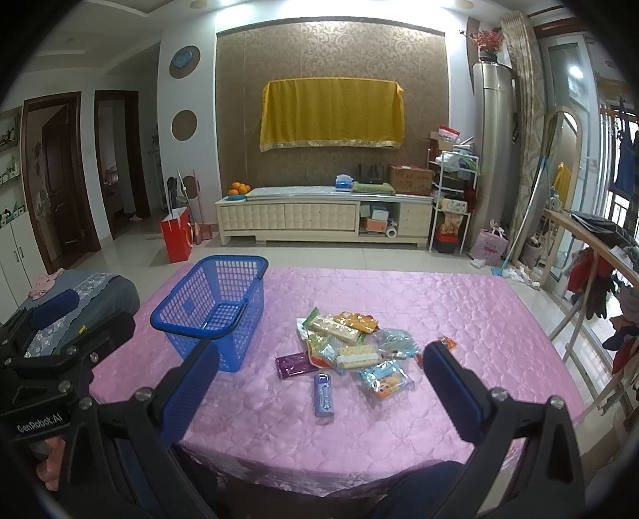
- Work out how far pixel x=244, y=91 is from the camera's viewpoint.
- ~1588 mm
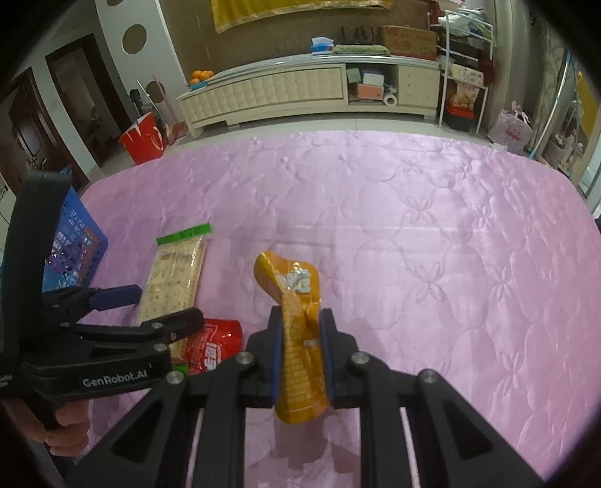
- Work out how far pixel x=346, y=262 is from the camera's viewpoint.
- ~168 mm
